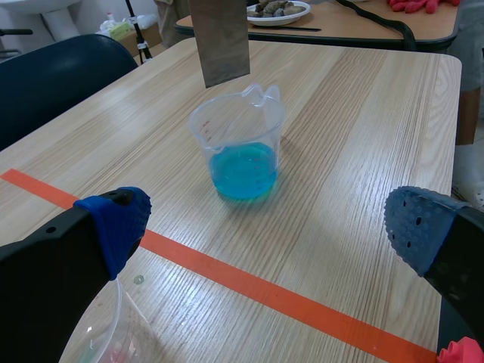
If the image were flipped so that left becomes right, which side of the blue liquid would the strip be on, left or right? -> left
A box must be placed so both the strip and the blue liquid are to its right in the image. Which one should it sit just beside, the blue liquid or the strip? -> the blue liquid
